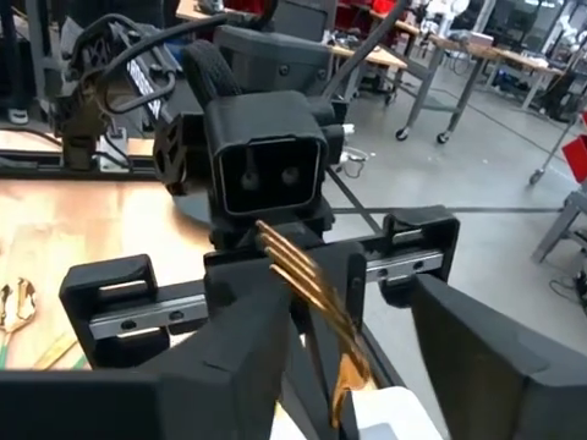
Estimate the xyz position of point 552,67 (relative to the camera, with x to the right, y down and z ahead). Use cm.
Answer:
(342.6, -201.8, 505.7)

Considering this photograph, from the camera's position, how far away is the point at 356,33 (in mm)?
3484

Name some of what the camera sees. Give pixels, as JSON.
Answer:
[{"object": "gold fork", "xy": [336, 315]}]

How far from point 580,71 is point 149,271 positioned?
21.408 ft

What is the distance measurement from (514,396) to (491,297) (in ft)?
7.89

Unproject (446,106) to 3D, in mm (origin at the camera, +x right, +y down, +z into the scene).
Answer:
(1589, -1171, 4024)

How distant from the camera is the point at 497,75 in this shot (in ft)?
21.37

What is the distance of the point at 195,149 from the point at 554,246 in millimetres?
2956

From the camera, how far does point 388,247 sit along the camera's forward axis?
20.3 cm

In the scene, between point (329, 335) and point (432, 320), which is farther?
point (329, 335)

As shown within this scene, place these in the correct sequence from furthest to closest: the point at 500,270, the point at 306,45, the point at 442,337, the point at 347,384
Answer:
1. the point at 500,270
2. the point at 306,45
3. the point at 347,384
4. the point at 442,337

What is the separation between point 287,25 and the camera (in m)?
3.08

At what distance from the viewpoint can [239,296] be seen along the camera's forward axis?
0.16 metres

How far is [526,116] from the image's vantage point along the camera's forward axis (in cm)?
567.7

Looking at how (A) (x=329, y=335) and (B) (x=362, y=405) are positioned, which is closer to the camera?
(A) (x=329, y=335)

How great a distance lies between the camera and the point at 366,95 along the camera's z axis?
5.00m

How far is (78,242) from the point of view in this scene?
623 millimetres

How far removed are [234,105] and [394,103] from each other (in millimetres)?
5233
